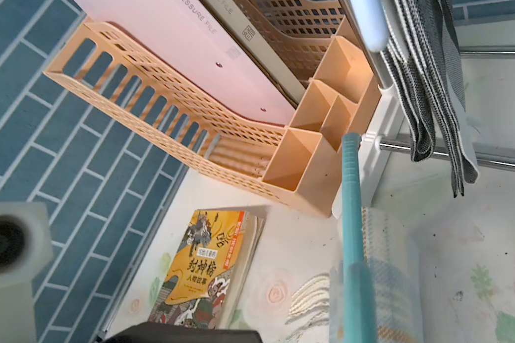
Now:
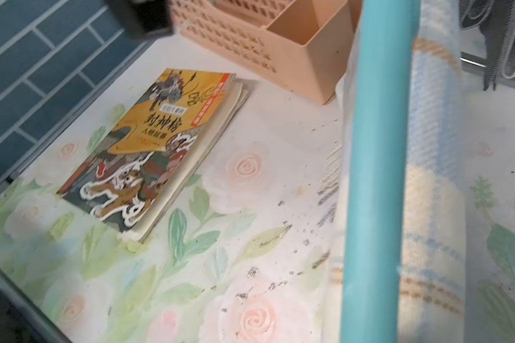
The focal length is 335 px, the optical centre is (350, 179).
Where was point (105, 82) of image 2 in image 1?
[152, 226]
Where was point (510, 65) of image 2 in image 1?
[468, 178]
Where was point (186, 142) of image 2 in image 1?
[223, 286]
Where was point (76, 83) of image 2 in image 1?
[129, 238]
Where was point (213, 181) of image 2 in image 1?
[251, 313]
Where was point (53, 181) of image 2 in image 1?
hidden
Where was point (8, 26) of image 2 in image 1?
[71, 220]
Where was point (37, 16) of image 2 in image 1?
[89, 202]
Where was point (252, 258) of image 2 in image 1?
out of view
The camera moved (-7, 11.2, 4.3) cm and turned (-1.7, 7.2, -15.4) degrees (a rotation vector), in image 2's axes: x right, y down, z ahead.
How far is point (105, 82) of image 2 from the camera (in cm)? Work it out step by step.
In image 1: (152, 226)
Lens distortion: small, but non-square pixels can throw off triangulation
Depth by eye ≈ 59.5 cm
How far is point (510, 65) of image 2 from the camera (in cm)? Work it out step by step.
In image 1: (468, 178)
Lens distortion: small, but non-square pixels can throw off triangulation
Depth by eye ≈ 30.6 cm
